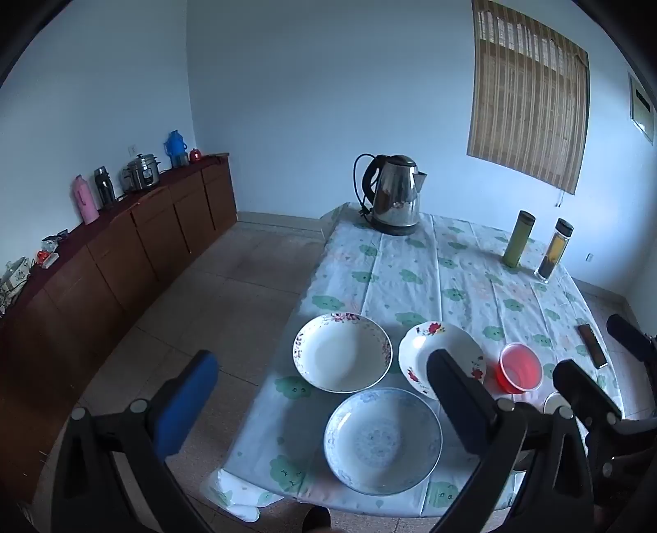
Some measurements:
From the camera's point of view, is the point at (504, 282) or the blue-patterned plate at (383, 440) farther away?
A: the point at (504, 282) B: the blue-patterned plate at (383, 440)
A: the point at (504, 282)
Estimate the depth separation of the point at (456, 345) relative to the point at (281, 445).
A: 8.5 cm B: 12.0 cm C: 6.0 cm D: 17.1 cm
B: 12.0 cm
How far away from the viewer does the point at (184, 111) sit?
A: 91.1 cm B: 181.0 cm
B: 181.0 cm
Guess how far the point at (315, 377) is from the lens.
A: 24.7 cm B: 40.7 cm C: 15.0 cm
B: 40.7 cm
I'd like the distance from the camera to the point at (343, 199).
A: 399.8 cm B: 215.4 cm
B: 215.4 cm
Tell me how far it is between the blue-patterned plate at (383, 440) and the point at (311, 393).
A: 22.6 cm B: 14.2 cm C: 8.9 cm D: 5.6 cm
B: 14.2 cm
